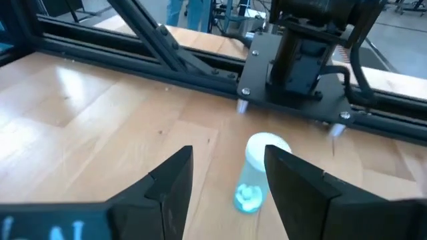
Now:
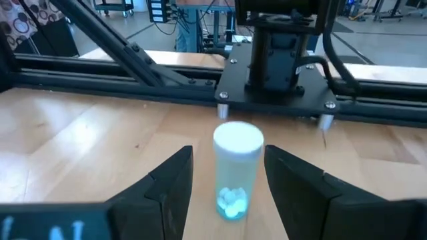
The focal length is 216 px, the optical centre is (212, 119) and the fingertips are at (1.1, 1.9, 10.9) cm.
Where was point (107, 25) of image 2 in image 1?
[137, 2]
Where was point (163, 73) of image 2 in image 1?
[187, 59]
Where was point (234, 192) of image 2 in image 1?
[251, 189]
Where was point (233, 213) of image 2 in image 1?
[249, 207]
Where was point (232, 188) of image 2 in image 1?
[249, 185]
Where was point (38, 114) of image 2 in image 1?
[64, 85]
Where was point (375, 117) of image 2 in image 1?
[383, 130]
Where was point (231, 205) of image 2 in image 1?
[247, 200]
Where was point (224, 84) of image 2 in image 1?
[246, 79]
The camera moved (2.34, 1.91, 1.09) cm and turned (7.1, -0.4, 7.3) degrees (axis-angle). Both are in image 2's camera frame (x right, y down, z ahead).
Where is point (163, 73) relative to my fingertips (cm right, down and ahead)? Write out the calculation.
In image 1: (187, 59)
Lens distortion: small
With the camera's turn undone = (187, 59) rotated by (-7.1, 0.4, -7.3) degrees = (184, 90)
Disparity in x = 184 - 163 = 21 px
Pixels from centre = 184 - 212 = -28 px
Depth = (focal length * move right - pixels from centre * move ahead) / disparity = (216 * 2.34 - (-28) * 1.09) / 21 = (505.44 - (-30.52)) / 21 = 535.96 / 21 = 25.5 cm
Right of the camera = (x - centre x) * depth / focal length = (163 - 212) * 25.5 / 216 = -5.8 cm
Down from the camera = (y - centre y) * depth / focal length = (73 - 119) * 25.5 / 216 = -5.4 cm
Offset = (right, down, depth) - fingertips = (-5.8, -5.4, 25.5) - (1.1, 1.9, 10.9) = (-6.9, -7.3, 14.6) cm
If I closed now, would that point be between the fingertips? no
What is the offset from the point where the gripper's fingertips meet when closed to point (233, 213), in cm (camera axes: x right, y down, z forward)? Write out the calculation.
In image 1: (249, 207)
Lens distortion: small
With the camera's turn undone = (249, 207) rotated by (-7.1, 0.4, -7.3) degrees = (266, 234)
Disparity in x = 266 - 233 = 33 px
Pixels from centre = 266 - 212 = 54 px
Depth = (focal length * move right - pixels from centre * move ahead) / disparity = (216 * 2.34 - 54 * 1.09) / 33 = (505.44 - 58.86) / 33 = 446.58 / 33 = 13.5 cm
Right of the camera = (x - centre x) * depth / focal length = (233 - 212) * 13.5 / 216 = 1.3 cm
Down from the camera = (y - centre y) * depth / focal length = (213 - 119) * 13.5 / 216 = 5.9 cm
Offset = (right, down, depth) - fingertips = (1.3, 5.9, 13.5) - (1.1, 1.9, 10.9) = (0.2, 4.0, 2.6) cm
If I closed now, would that point be between the fingertips? no
